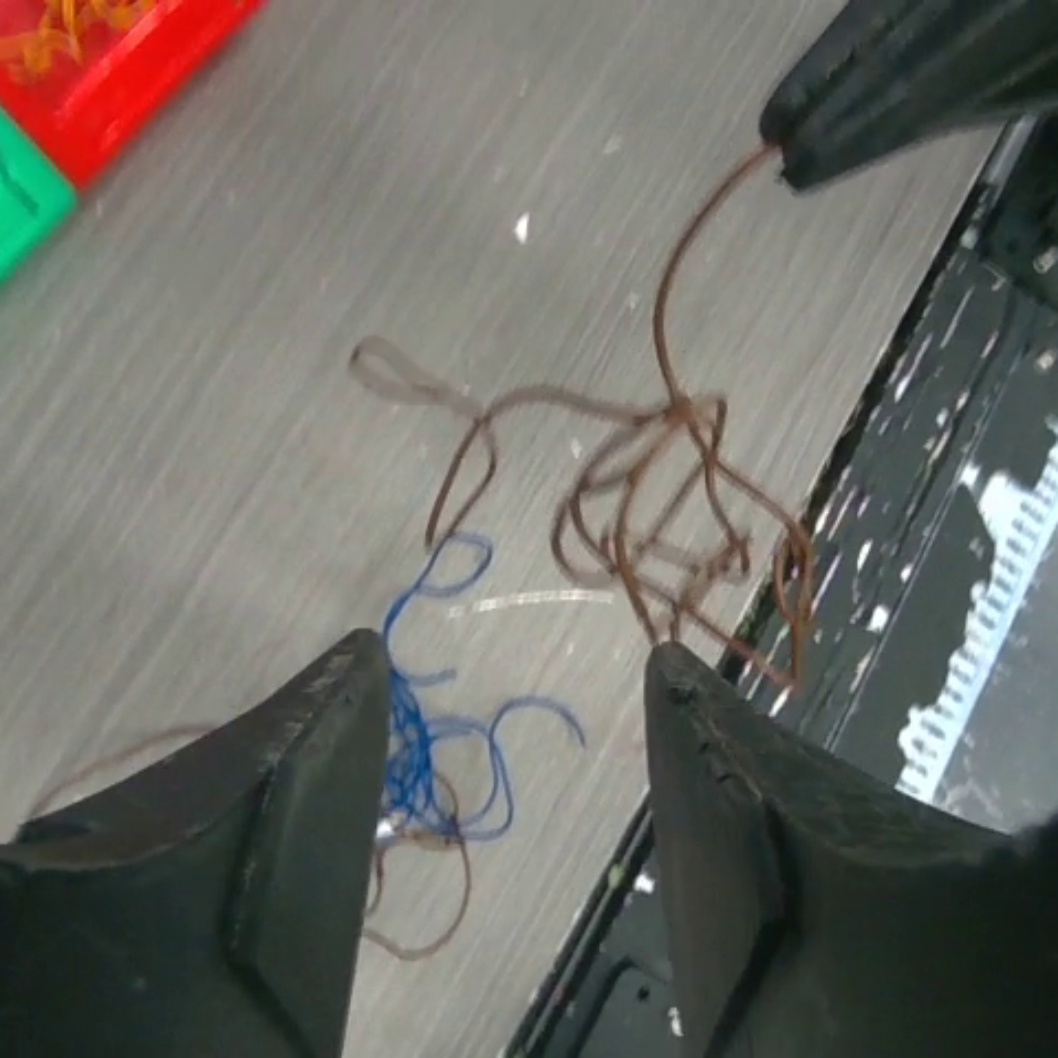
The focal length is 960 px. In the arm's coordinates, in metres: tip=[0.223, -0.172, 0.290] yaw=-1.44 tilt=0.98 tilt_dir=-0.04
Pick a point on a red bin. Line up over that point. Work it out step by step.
Red bin: at (82, 65)
Where the gripper would land: (364, 626)
Error right in the picture ~ -0.122 m
Error up in the picture ~ 0.233 m
Picture right, in the arm's axes = (cos(yaw), sin(yaw)) = (cos(-1.44), sin(-1.44)) = (0.130, -0.991)
Picture up, in the arm's axes = (-sin(yaw), cos(yaw)) = (0.991, 0.130)
Move = error right * picture right + error up * picture up = -0.122 * (0.130, -0.991) + 0.233 * (0.991, 0.130) = (0.215, 0.151) m
Target = tip + move = (0.223, -0.172) + (0.215, 0.151) = (0.438, -0.021) m
Length of the move = sqrt(0.215**2 + 0.151**2) = 0.263 m
Lined up to begin with (within 0.02 m)? 0.263 >= 0.02, so no
